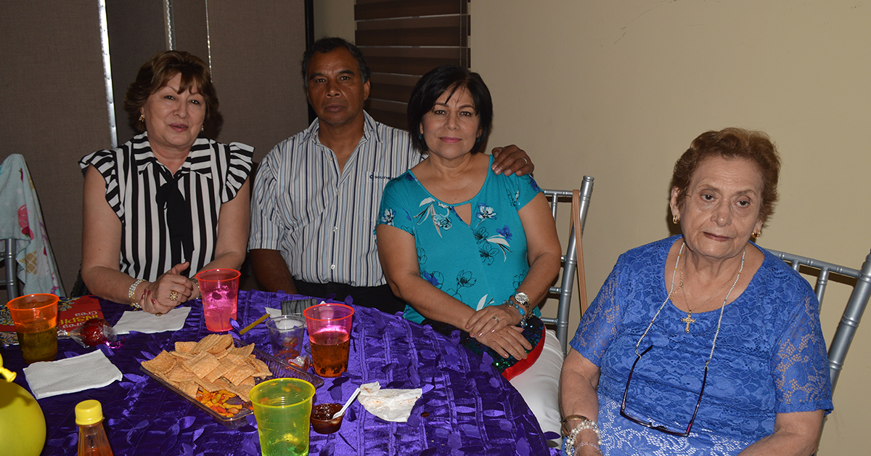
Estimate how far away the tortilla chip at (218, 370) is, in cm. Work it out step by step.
Edges: (203, 379), (230, 360)
True span ≈ 7.0 cm
Span in pixels = √((230 - 203)² + (379 - 360)²) = 33 px
Focal length ≈ 590 px
Depth = focal length × true span / span in pixels = 590 × 7.0 / 33 = 125.2 cm
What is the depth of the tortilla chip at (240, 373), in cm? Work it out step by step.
Edges: (229, 381), (250, 365)
True span ≈ 5.4 cm
Span in pixels = √((250 - 229)² + (381 - 365)²) = 26 px
Depth = focal length × true span / span in pixels = 590 × 5.4 / 26 = 122.5 cm
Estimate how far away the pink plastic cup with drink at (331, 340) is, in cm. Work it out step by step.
Edges: (328, 303), (328, 377)
True span ≈ 16.7 cm
Span in pixels = 377 - 303 = 74 px
Depth = focal length × true span / span in pixels = 590 × 16.7 / 74 = 133.1 cm
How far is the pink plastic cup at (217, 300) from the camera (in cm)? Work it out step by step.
Edges: (219, 268), (218, 332)
True span ≈ 16.9 cm
Span in pixels = √((219 - 218)² + (332 - 268)²) = 64 px
Depth = focal length × true span / span in pixels = 590 × 16.9 / 64 = 155.8 cm
